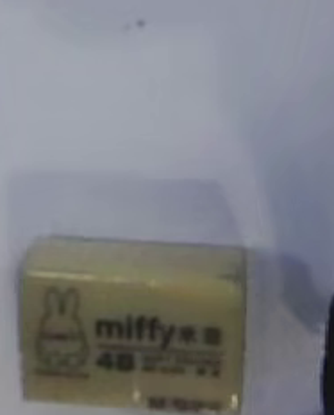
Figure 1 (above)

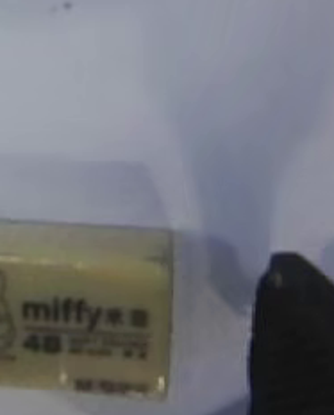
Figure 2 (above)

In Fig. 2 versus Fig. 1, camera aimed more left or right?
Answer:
right
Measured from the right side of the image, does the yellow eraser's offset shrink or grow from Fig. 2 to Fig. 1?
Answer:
shrink
